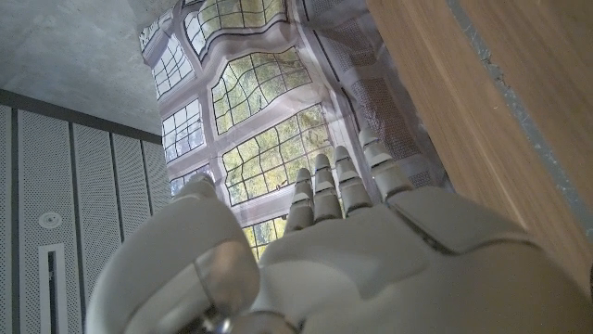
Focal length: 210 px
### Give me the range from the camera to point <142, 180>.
1.441 m

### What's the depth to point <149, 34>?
0.894 m

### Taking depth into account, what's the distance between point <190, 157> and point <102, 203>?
0.889 m

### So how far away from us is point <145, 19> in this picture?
0.915 m

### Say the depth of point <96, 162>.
1.224 m

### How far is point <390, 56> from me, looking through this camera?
0.541 m

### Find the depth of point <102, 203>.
1.182 m

